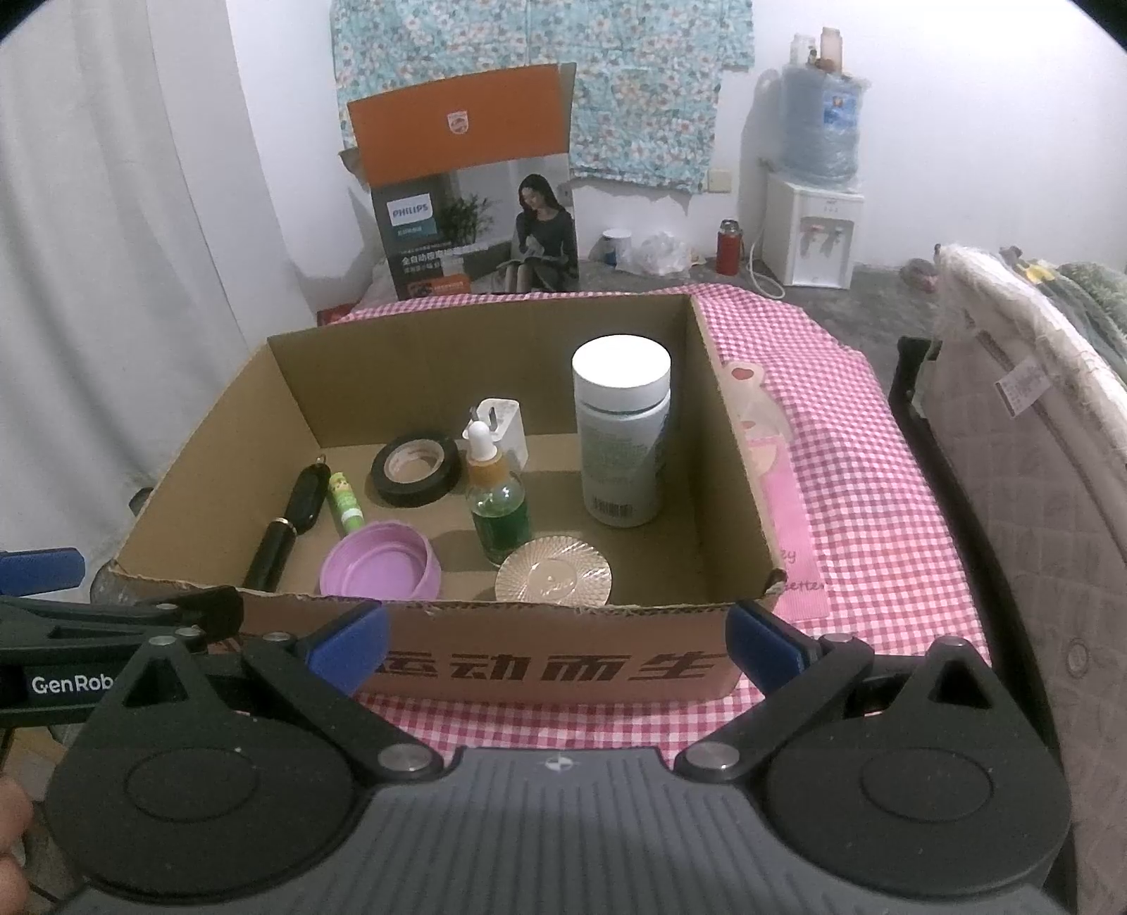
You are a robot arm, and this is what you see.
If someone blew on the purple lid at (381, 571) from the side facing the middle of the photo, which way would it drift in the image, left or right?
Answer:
Left
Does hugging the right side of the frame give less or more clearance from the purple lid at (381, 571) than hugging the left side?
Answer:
More
